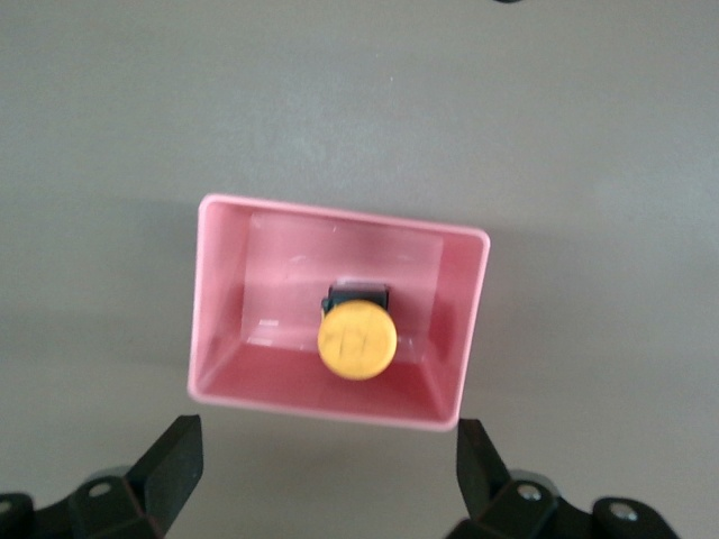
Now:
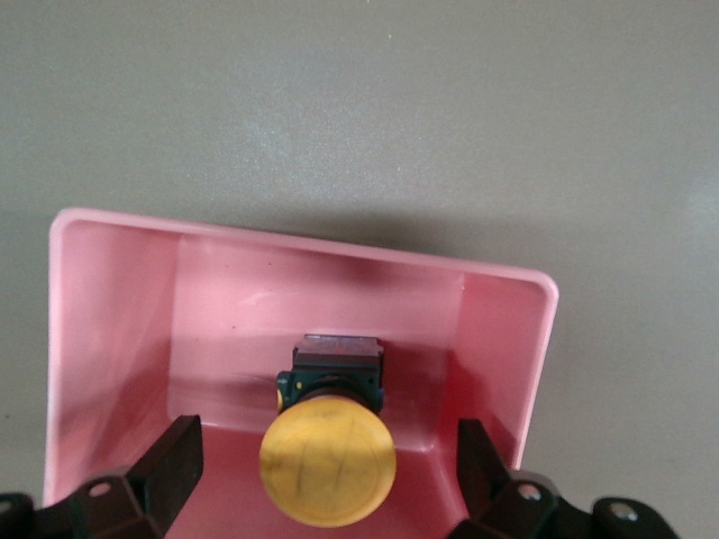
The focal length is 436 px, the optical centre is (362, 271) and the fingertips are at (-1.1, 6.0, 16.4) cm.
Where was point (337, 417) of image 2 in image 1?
[363, 311]
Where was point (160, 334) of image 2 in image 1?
[239, 280]
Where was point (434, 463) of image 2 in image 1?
[423, 368]
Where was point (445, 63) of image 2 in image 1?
[429, 96]
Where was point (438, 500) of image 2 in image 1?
[425, 385]
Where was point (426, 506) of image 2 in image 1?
[417, 388]
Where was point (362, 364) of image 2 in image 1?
[375, 293]
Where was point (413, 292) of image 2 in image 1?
[408, 251]
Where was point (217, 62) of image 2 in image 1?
[276, 97]
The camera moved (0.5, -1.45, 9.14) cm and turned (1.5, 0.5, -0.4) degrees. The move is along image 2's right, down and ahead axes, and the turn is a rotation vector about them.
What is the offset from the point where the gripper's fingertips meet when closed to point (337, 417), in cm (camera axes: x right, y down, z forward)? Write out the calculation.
In image 1: (363, 311)
Lens distortion: small
Corrected for the turn = (363, 311) rotated by (-1.5, -0.5, 0.4) degrees = (359, 323)
Disparity in y = 323 - 417 = -94 px
Pixels from centre = 323 - 271 = 52 px
Depth = (focal length × move down - pixels from centre × move ahead) / disparity = (436 × (-1.45) - 52 × 9.14) / (-94) = (-632.2 - 475.28) / (-94) = -1107.48 / (-94) = 11.8 cm
Right of the camera = (x - centre x) × depth / focal length = (337 - 362) × 11.8 / 436 = -0.7 cm
Down from the camera = (y - centre y) × depth / focal length = (417 - 271) × 11.8 / 436 = 4.0 cm
From the fingertips = (right, down, depth) - fingertips = (-0.7, 4.0, 11.8) - (-1.1, 6.0, 16.4) = (0.4, -2.0, -4.6) cm
Is that point where the fingertips would close? no
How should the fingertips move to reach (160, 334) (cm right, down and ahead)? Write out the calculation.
In image 1: (239, 280)
Lens distortion: small
Corrected for the turn = (239, 280) rotated by (-1.5, -0.5, 0.4) degrees = (235, 291)
Disparity in x = 235 - 160 = 75 px
Pixels from centre = 235 - 362 = -127 px
Depth = (focal length × move right - pixels from centre × move ahead) / disparity = (436 × 0.5 - (-127) × 9.14) / 75 = (218 - (-1160.78)) / 75 = 1378.78 / 75 = 18.4 cm
Right of the camera = (x - centre x) × depth / focal length = (160 - 362) × 18.4 / 436 = -8.5 cm
Down from the camera = (y - centre y) × depth / focal length = (334 - 271) × 18.4 / 436 = 2.7 cm
From the fingertips = (right, down, depth) - fingertips = (-8.5, 2.7, 18.4) - (-1.1, 6.0, 16.4) = (-7.4, -3.3, 2.0) cm
Is that point where the fingertips would close? no
